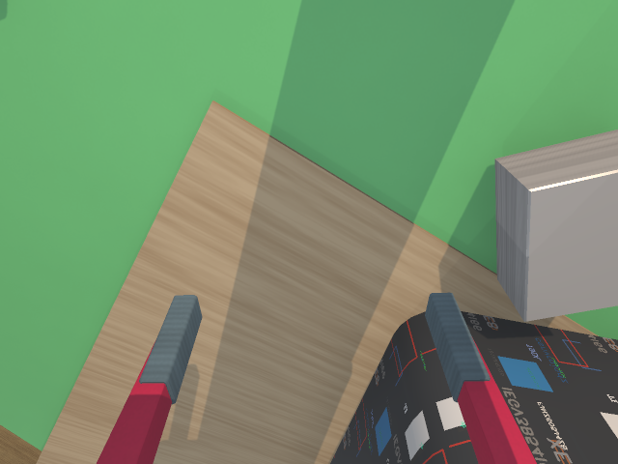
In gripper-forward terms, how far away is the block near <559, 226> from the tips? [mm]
19 millimetres more.

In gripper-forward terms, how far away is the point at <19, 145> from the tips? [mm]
53 millimetres more.

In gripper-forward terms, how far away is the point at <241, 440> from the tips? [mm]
42 millimetres more.

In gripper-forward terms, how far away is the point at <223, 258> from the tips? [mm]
48 millimetres more.

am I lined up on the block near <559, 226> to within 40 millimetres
no

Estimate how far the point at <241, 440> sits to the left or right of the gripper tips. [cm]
From here, 4.7 centimetres left.

